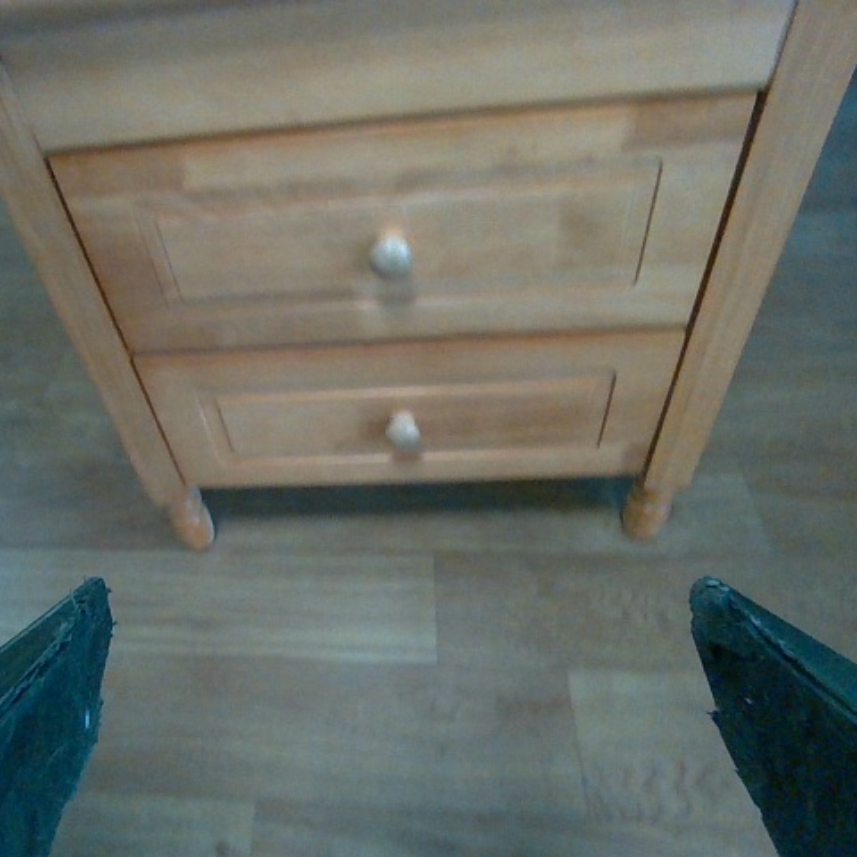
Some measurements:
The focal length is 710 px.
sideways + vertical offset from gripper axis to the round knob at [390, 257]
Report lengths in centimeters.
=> Right 2.6 centimeters, down 4.7 centimeters.
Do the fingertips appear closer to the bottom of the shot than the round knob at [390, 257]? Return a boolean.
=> True.
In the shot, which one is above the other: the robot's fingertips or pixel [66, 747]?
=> The robot's fingertips.
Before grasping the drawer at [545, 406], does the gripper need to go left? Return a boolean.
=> False
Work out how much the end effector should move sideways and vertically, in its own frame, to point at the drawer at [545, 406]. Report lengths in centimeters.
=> Right 14.6 centimeters, down 16.8 centimeters.
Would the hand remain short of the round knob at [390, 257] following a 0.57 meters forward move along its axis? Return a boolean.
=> False
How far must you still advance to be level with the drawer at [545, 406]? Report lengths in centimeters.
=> Approx. 38.0 centimeters.
